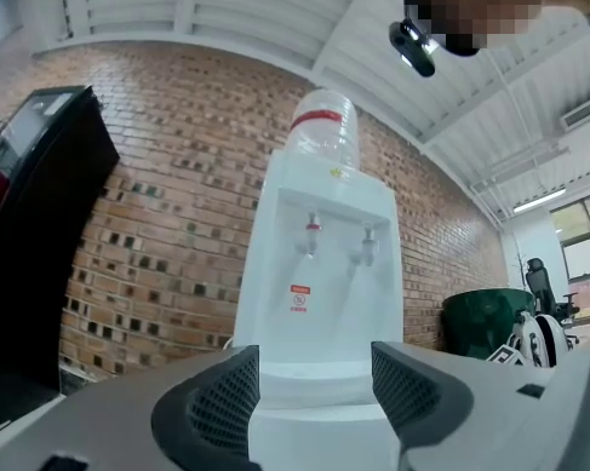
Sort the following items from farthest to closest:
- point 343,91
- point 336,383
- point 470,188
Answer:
point 470,188, point 343,91, point 336,383

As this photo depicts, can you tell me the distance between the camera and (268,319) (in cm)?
26.0

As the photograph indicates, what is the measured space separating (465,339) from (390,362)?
1483 mm

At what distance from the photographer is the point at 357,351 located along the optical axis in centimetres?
27.1

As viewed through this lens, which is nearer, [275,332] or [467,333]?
[275,332]

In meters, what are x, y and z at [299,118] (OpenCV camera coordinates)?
(0.009, -0.386, 0.551)

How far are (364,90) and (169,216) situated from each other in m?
2.361

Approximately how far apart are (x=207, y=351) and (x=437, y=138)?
312.9 cm

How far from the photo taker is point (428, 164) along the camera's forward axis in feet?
6.064

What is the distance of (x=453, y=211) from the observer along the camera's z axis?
1.757 meters

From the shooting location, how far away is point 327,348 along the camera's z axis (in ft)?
0.867

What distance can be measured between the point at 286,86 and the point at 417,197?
148.1 cm

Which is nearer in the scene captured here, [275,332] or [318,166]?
[275,332]

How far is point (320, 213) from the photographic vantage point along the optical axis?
340mm

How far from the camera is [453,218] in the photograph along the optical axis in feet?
5.559

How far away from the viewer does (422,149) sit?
1927 millimetres

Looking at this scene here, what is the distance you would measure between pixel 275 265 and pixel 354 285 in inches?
5.98

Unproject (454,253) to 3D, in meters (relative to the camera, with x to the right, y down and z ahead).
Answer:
(1.645, 0.158, 1.470)

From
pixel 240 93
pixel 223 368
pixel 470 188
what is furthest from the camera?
pixel 470 188

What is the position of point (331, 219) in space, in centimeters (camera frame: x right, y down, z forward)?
(6.9, -3.1, 34.4)

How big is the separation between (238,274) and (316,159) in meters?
0.559

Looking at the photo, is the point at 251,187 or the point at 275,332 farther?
the point at 251,187

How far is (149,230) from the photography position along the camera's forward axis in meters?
0.660
